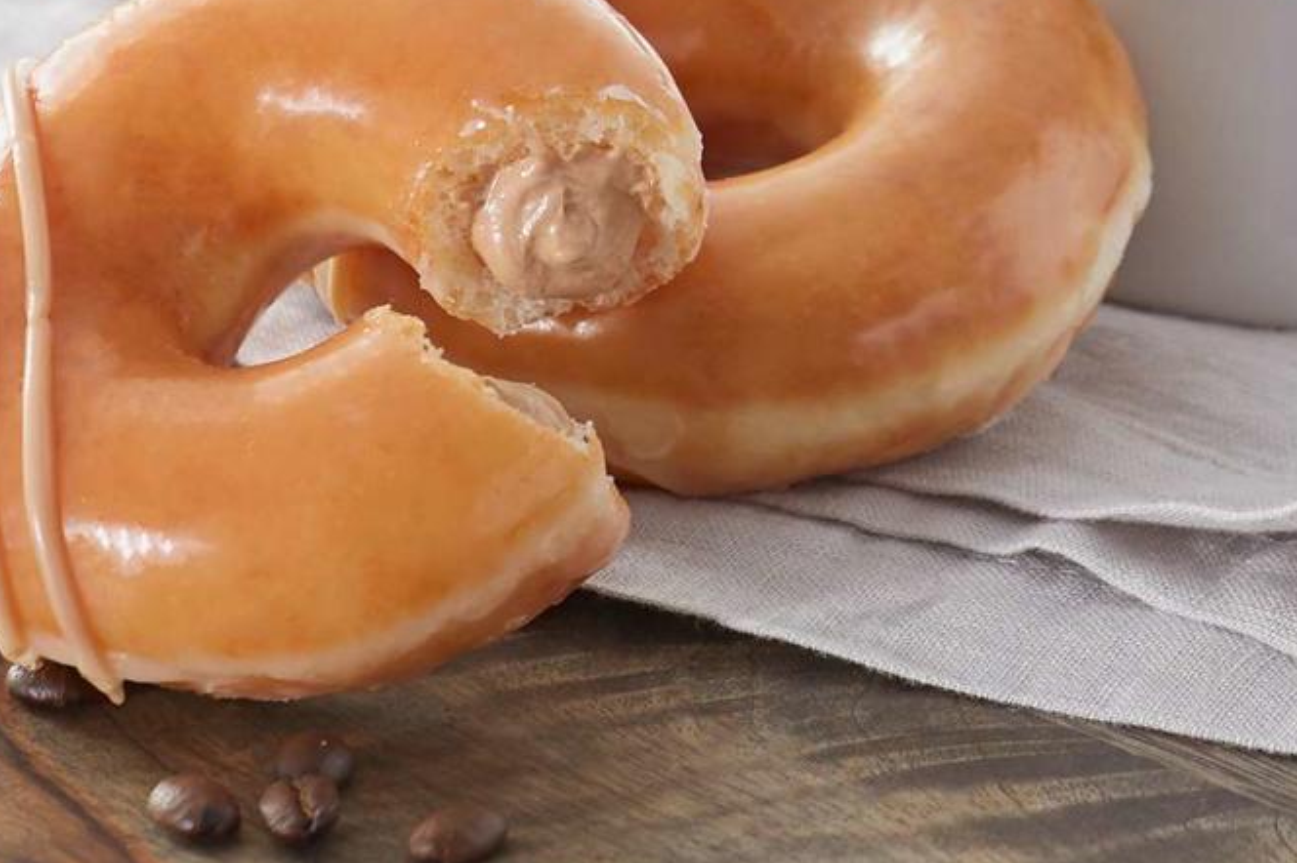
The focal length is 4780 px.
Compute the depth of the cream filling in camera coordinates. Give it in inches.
~18 in.
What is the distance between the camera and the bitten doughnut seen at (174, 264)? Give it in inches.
~19 in.
